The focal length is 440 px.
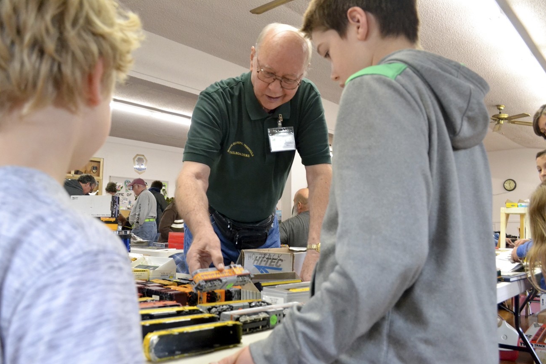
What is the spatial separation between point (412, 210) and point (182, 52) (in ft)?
17.7

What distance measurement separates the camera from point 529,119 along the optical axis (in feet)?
27.5

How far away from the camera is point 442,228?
731mm

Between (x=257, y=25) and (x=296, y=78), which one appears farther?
(x=257, y=25)

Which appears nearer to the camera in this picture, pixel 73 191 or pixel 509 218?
pixel 73 191

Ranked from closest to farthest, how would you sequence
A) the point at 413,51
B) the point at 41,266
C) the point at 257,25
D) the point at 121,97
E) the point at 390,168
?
the point at 41,266, the point at 390,168, the point at 413,51, the point at 257,25, the point at 121,97

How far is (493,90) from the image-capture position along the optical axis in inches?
269

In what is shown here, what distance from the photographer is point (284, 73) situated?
175 centimetres

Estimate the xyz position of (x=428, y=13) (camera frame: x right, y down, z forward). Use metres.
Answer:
(1.57, -1.71, 4.41)

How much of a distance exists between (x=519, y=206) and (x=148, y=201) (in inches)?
216

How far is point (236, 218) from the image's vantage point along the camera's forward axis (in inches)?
73.4

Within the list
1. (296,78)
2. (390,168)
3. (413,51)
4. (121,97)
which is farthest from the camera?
(121,97)

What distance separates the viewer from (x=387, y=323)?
71 centimetres

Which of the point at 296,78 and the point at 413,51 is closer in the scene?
the point at 413,51

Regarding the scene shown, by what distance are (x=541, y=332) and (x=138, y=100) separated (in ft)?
20.1

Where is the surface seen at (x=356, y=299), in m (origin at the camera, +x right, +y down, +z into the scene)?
(0.12, 0.17, 0.62)

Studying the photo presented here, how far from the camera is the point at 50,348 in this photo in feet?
1.26

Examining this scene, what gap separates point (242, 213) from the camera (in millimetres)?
1856

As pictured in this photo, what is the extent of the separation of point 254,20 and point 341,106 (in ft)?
14.3

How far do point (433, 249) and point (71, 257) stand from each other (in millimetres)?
560

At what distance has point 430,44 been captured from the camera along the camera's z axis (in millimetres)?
5196

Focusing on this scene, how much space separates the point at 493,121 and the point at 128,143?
8379mm

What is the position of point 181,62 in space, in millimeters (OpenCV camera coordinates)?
(-1171, -1544, 5601)
